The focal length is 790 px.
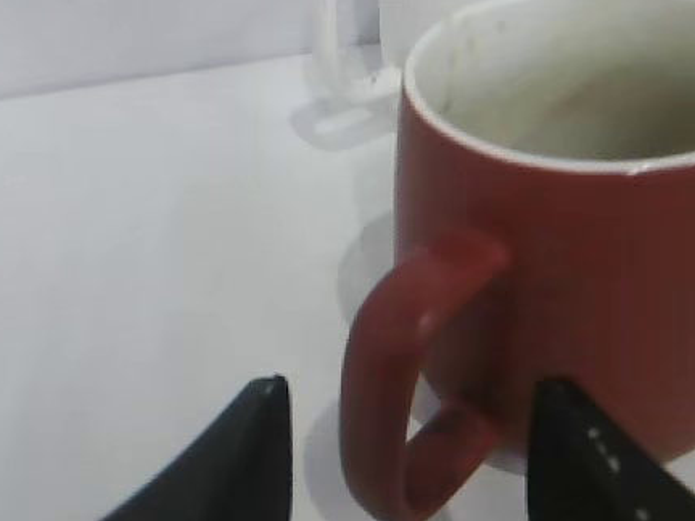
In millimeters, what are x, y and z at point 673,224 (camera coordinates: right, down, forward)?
(51, -6, 122)

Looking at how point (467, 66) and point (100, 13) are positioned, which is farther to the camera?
point (100, 13)

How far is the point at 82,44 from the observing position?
0.342 metres

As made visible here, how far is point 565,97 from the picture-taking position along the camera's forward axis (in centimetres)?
18.5

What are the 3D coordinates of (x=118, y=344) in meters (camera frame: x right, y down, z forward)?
(-0.063, 0.023, 0.223)

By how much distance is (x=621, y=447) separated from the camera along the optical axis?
3.70 inches

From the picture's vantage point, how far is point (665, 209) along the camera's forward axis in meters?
0.121

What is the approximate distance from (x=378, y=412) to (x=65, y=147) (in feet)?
0.735

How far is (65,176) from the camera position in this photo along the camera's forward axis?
0.295 metres

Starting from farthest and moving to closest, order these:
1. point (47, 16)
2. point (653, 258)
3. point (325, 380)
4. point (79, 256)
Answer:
point (47, 16), point (79, 256), point (325, 380), point (653, 258)

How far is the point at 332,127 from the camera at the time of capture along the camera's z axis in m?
0.299

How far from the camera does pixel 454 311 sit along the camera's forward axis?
12.8cm

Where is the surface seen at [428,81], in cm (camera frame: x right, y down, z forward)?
(1.8, -4.0, 17.4)

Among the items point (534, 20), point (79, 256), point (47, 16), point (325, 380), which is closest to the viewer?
point (534, 20)

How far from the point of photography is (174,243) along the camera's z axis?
0.839 feet

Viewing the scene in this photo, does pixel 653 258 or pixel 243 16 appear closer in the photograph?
pixel 653 258

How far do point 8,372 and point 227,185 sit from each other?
9.3 cm

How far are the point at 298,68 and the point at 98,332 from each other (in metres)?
0.159

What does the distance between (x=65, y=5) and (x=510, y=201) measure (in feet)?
0.878

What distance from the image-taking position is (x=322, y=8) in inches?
9.64

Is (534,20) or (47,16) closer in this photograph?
(534,20)

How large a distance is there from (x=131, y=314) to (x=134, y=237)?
37 millimetres

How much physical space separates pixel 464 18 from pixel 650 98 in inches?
1.85
